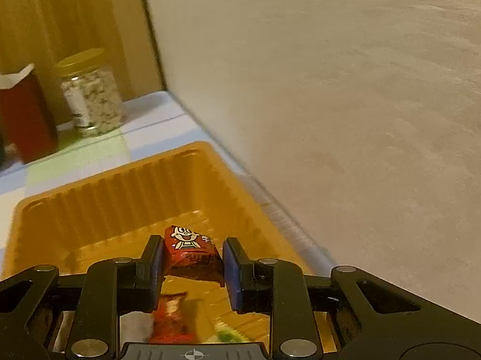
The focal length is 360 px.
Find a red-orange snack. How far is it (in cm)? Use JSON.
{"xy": [193, 257], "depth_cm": 13.1}
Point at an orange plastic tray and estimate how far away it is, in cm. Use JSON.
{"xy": [76, 225], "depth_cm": 35.7}
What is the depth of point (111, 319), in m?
0.07
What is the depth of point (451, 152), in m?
0.14
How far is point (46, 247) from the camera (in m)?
0.34
